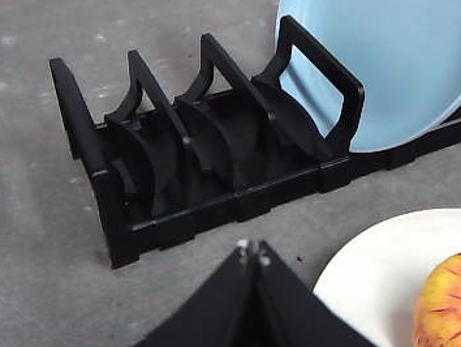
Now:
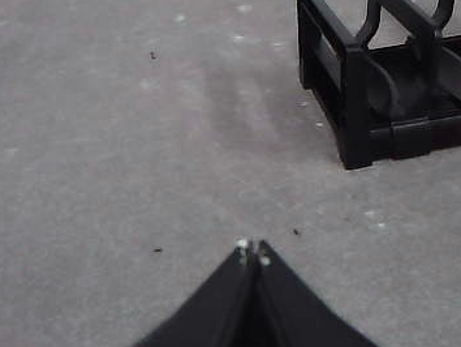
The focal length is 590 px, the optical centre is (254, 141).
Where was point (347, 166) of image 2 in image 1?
[114, 264]
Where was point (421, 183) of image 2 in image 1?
[184, 278]
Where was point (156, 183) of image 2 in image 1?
out of view
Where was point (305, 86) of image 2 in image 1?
[74, 156]
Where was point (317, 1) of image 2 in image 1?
[67, 92]
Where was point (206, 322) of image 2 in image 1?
on the gripper
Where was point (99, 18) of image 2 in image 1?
out of view
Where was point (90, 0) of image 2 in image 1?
out of view
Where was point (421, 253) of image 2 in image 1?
out of view
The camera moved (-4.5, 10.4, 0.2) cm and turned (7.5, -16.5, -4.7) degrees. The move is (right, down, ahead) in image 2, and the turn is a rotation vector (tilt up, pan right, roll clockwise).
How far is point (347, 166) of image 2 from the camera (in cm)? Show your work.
Match in image 1: (114, 264)
Lens distortion: small
Without the rotation = (114, 264) rotated by (-7.5, 16.5, 4.7) degrees = (272, 338)
Shift in y = 338 − 166 = 172 px
Pixels from centre = 338 − 141 = 197 px
Depth = (focal length × move down − pixels from centre × move ahead) ÷ shift = (590 × 10.4 − 197 × 0.2) ÷ 172 = (6136 − 39.4) ÷ 172 = 6096.6 ÷ 172 = 35.4 cm
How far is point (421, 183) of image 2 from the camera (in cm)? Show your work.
Match in image 1: (184, 278)
Lens distortion: small
Without the rotation = (184, 278) rotated by (-7.5, 16.5, 4.7) degrees = (341, 364)
Shift in y = 364 − 183 = 181 px
Pixels from centre = 364 − 141 = 223 px
Depth = (focal length × move down − pixels from centre × move ahead) ÷ shift = (590 × 10.4 − 223 × 0.2) ÷ 181 = (6136 − 44.6) ÷ 181 = 6091.4 ÷ 181 = 33.7 cm
